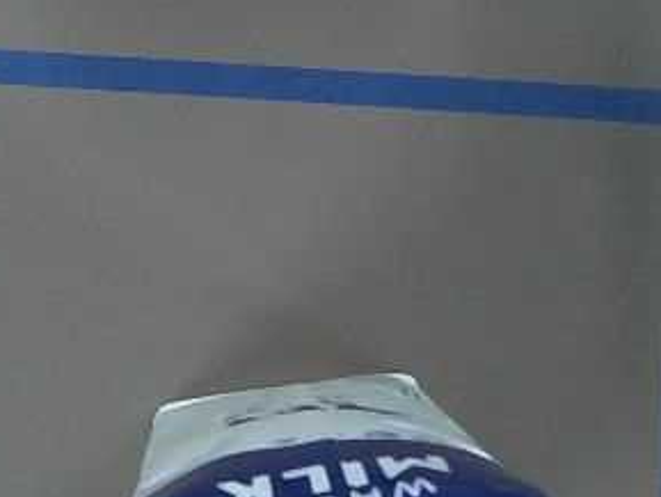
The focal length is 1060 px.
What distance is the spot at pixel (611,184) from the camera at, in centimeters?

31.3cm

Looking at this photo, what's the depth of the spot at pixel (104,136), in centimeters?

29.8cm

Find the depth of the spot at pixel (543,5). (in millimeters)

311mm

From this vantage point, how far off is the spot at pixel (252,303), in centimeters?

30.2cm

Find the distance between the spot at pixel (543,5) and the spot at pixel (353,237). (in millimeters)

87mm

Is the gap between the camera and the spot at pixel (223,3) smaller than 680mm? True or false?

true

